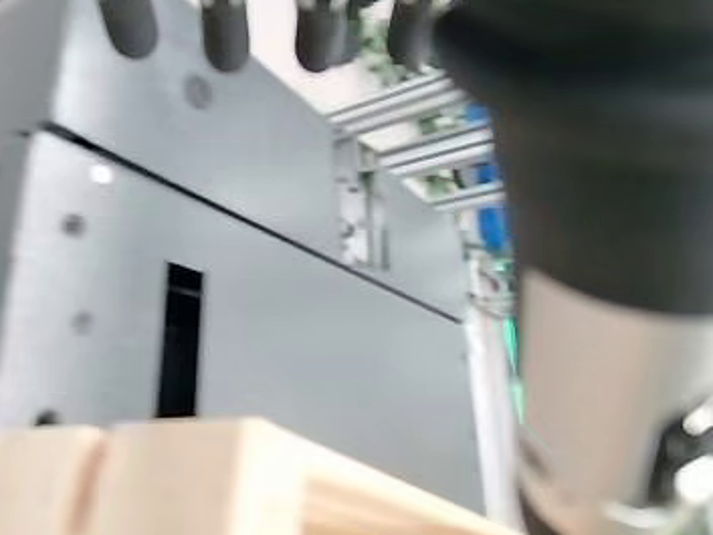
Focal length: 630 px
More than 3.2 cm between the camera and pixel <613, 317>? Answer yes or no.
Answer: yes
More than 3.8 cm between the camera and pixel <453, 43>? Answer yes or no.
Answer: yes
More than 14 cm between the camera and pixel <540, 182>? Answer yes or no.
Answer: no
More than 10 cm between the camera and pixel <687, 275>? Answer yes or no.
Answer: no
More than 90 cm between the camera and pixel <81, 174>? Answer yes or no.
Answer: no
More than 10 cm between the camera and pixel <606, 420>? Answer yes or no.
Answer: no
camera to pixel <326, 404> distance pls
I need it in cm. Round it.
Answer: 52
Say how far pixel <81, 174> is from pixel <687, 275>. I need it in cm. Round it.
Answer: 35
